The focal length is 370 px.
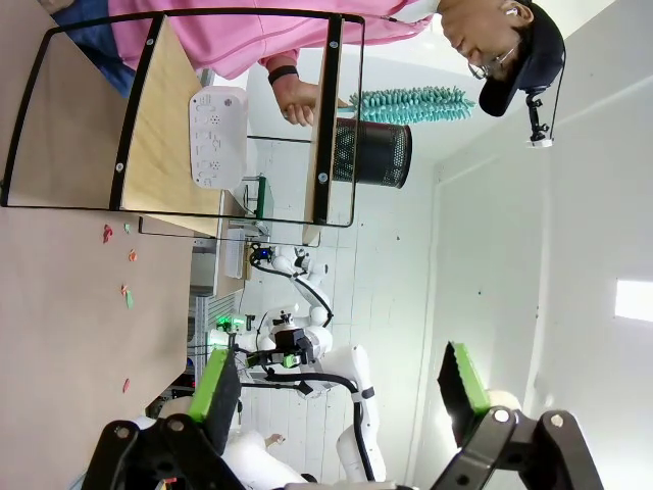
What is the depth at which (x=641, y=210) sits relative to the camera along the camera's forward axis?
1160 mm

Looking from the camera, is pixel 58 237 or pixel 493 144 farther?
pixel 493 144

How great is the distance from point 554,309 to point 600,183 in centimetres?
75.8

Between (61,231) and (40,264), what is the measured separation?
0.066 metres

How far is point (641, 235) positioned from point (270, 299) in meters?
3.517

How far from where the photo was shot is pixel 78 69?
36.8cm

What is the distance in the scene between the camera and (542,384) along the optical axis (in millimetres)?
1864

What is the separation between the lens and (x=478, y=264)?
294.5 cm

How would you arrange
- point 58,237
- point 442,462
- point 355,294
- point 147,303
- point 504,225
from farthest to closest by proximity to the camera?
point 355,294
point 442,462
point 504,225
point 147,303
point 58,237

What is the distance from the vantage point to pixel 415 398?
4184 millimetres

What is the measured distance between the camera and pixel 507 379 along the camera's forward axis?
7.493 feet

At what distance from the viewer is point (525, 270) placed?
2169mm

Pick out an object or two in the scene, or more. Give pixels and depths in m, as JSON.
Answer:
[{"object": "shelf", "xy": [154, 113], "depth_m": 0.326}]

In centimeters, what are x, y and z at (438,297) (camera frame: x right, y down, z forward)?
(115.0, 39.4, 393.7)

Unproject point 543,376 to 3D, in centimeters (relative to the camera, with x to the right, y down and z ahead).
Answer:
(123.7, 67.5, 186.6)

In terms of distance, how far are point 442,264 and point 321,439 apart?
8.223 ft

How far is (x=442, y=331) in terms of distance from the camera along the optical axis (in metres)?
3.726

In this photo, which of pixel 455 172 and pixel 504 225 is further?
pixel 455 172
